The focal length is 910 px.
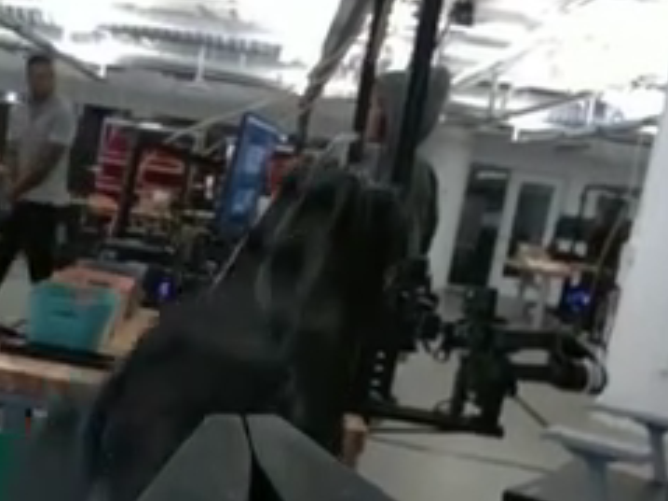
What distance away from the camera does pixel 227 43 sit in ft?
17.69

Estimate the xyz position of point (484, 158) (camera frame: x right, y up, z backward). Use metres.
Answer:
(0.844, 0.529, -5.555)

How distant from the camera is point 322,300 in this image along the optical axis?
438 mm

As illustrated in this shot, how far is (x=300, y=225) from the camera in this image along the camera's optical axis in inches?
18.97

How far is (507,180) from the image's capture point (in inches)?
216.00

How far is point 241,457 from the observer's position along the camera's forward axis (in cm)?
8.9

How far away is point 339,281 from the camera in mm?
461

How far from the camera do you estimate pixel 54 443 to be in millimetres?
301

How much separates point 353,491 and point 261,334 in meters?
0.32

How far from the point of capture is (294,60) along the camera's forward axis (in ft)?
17.87

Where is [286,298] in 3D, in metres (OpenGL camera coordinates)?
(-0.023, -0.022, -0.423)

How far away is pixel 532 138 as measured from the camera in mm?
5507

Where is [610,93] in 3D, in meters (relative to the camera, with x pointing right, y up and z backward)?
(1.481, 0.851, -5.385)
